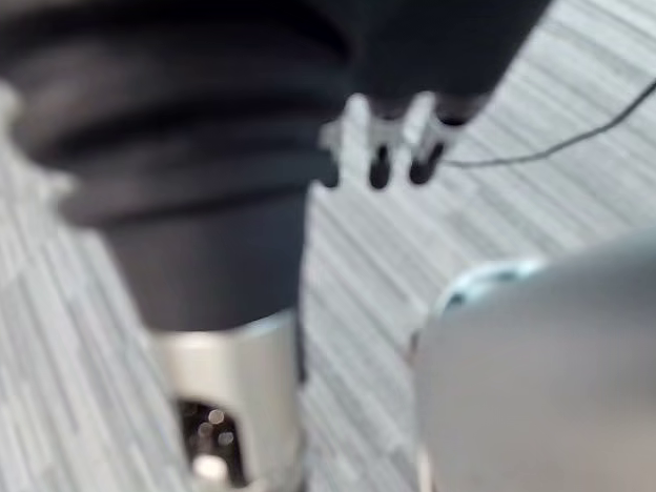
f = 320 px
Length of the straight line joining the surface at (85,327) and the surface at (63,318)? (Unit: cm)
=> Somewhere around 8.8 centimeters.
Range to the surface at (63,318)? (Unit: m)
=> Depth: 0.781 meters.
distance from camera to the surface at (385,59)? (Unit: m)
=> I'd say 0.062 meters.
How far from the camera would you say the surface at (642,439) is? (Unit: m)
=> 0.087 meters, roughly.
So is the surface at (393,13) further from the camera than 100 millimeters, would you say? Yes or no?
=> no
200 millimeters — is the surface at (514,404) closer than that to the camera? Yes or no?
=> yes
